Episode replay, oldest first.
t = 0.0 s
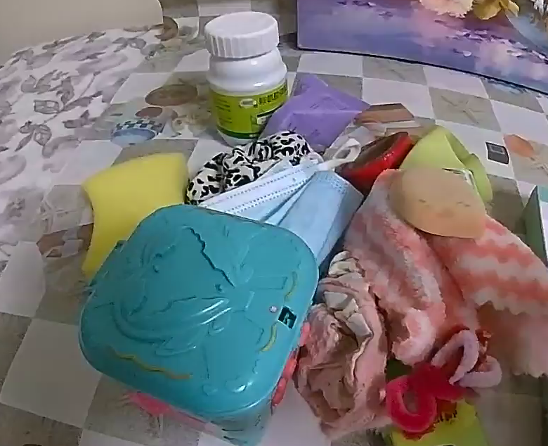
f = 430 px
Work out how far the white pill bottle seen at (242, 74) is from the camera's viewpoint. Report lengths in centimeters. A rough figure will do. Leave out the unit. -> 29
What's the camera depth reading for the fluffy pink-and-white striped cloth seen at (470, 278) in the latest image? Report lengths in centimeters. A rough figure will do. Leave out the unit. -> 19
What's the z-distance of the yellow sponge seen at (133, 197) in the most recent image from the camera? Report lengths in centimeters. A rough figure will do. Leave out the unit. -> 27
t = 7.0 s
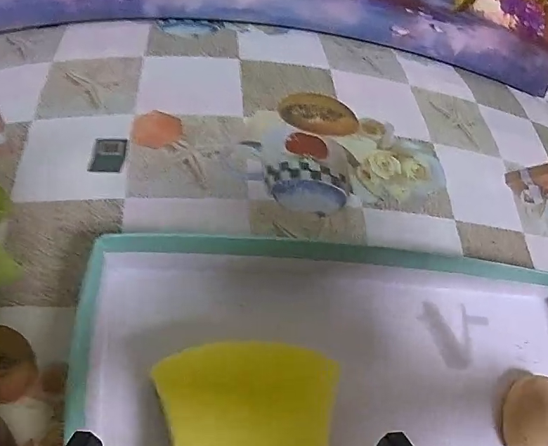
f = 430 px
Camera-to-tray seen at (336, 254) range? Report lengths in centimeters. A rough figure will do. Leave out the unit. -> 20
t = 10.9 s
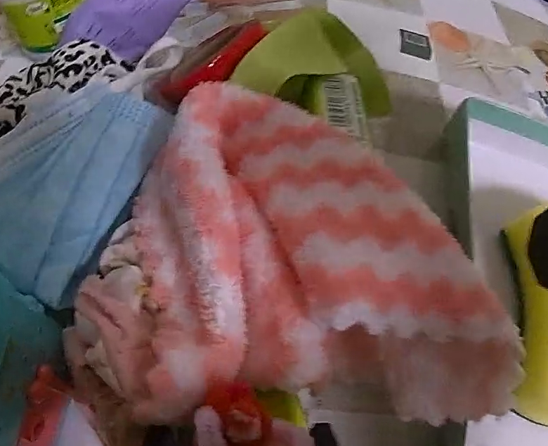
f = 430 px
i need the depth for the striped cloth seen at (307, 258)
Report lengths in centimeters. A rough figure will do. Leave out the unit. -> 12
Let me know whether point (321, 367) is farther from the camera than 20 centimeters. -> No
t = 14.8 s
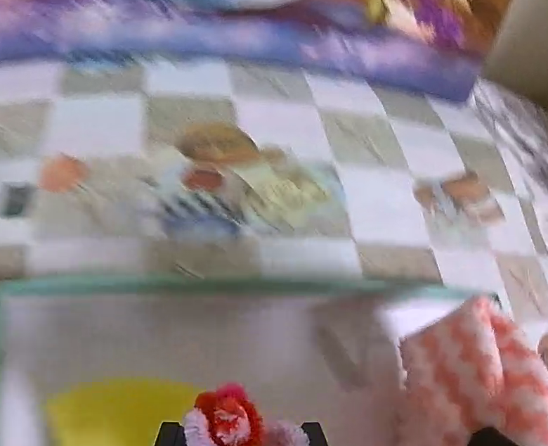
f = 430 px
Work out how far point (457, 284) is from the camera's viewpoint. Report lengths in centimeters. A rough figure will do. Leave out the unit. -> 29
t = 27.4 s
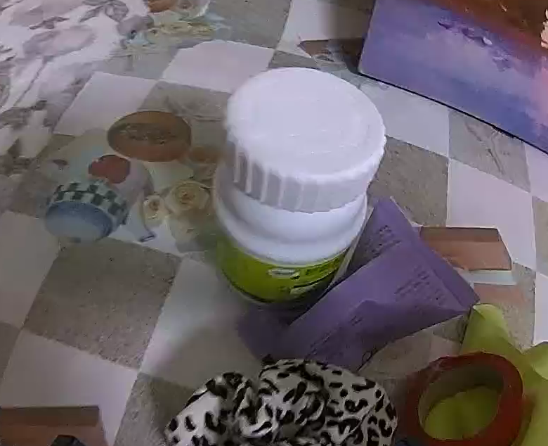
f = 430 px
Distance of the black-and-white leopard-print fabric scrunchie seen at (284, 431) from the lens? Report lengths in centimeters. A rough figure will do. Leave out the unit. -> 14
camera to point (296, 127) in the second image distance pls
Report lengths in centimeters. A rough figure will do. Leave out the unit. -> 27
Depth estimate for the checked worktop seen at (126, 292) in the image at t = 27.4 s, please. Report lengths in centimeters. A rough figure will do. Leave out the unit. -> 20
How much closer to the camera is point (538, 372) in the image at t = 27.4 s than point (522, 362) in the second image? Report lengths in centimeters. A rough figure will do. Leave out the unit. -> 6
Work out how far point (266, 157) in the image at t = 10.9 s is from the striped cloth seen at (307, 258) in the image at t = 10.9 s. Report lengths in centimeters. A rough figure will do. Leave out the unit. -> 4
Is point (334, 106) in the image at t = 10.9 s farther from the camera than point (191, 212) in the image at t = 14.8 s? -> No
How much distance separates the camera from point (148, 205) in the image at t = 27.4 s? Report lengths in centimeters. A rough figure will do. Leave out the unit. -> 23
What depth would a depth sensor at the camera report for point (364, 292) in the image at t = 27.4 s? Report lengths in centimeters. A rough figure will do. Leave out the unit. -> 16
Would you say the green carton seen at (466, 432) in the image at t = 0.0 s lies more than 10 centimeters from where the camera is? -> Yes
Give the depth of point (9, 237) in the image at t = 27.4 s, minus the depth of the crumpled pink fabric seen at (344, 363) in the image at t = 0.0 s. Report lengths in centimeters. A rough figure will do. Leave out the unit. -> 3
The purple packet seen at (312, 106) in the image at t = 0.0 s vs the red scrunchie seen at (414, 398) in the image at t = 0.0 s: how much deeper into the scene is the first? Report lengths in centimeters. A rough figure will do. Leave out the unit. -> 14
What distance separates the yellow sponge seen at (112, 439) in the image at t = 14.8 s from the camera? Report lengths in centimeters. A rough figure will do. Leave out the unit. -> 15
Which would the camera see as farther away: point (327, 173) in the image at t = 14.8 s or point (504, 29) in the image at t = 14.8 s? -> point (504, 29) in the image at t = 14.8 s
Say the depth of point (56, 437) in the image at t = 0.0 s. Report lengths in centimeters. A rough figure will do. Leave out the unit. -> 19
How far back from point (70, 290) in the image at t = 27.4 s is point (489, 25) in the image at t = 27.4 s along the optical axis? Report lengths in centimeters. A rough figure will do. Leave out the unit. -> 5
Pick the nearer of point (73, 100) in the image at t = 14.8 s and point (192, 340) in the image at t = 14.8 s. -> point (192, 340) in the image at t = 14.8 s
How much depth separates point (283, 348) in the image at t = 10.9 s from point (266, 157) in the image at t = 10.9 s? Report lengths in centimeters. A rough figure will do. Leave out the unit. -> 3
